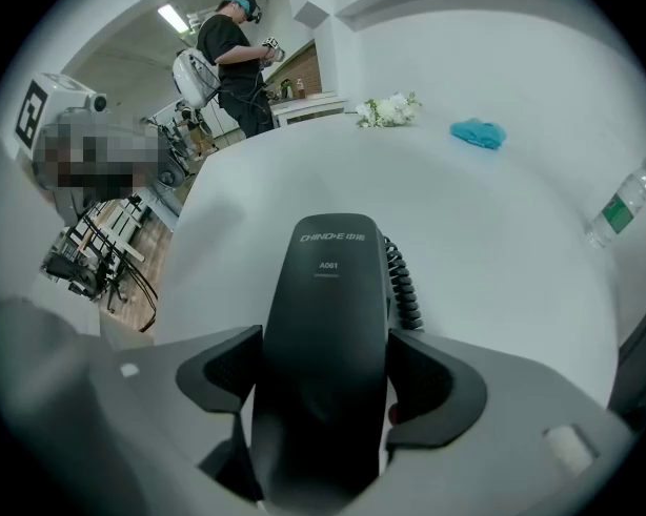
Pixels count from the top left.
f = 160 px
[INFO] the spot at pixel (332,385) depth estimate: 7 cm
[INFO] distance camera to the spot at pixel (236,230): 19 cm
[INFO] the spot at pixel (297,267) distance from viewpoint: 10 cm
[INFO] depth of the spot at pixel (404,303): 11 cm
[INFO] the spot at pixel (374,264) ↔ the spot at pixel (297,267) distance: 5 cm
